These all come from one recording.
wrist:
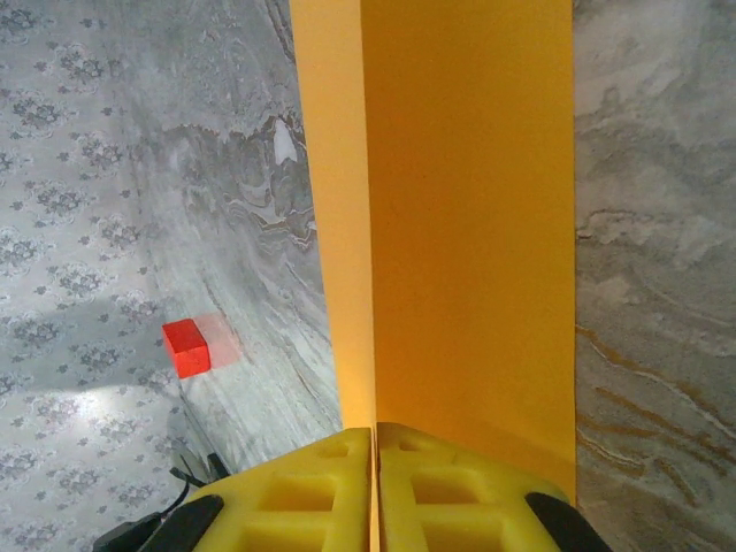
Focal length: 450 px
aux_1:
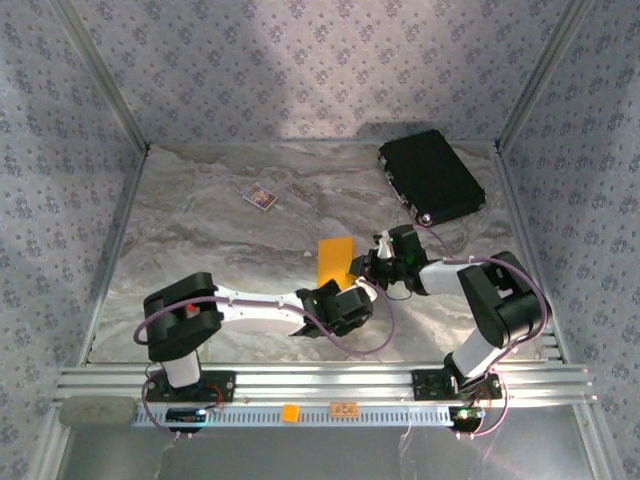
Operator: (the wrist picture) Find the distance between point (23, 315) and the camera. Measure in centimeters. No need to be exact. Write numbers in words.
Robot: sixty centimetres
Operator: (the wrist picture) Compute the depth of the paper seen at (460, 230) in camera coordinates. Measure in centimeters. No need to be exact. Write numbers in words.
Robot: eight centimetres
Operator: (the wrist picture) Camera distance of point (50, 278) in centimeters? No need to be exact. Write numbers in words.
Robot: sixty-one centimetres
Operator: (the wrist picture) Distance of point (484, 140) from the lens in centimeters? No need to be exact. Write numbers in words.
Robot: eight centimetres
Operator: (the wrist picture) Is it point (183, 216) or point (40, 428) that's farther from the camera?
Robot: point (40, 428)
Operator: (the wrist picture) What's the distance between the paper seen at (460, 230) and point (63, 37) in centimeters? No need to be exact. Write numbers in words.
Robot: seventy-three centimetres
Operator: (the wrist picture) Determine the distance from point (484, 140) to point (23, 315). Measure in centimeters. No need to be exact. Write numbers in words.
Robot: seventy-one centimetres
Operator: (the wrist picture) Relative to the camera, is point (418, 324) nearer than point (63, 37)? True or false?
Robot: true
